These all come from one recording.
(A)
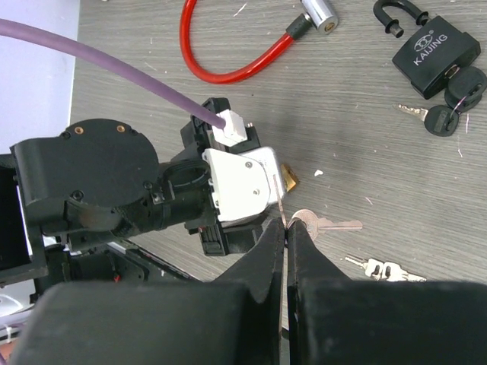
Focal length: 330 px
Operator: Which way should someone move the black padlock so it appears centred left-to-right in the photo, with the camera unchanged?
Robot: left
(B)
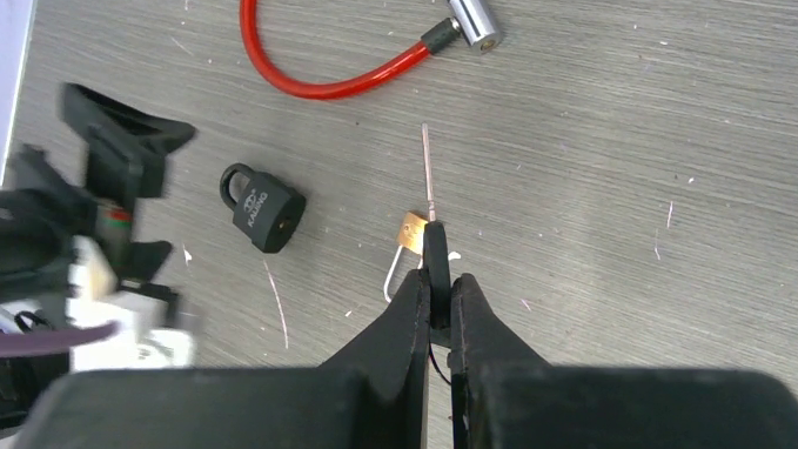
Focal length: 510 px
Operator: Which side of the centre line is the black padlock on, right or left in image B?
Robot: left
